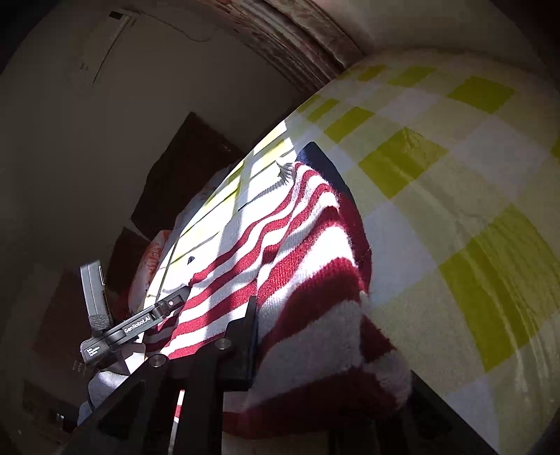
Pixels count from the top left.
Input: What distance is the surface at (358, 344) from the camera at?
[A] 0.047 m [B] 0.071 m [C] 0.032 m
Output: [B]
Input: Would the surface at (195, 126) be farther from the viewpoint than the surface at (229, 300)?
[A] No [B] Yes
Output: [B]
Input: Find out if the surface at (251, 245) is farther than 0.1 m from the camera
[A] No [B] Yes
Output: [B]
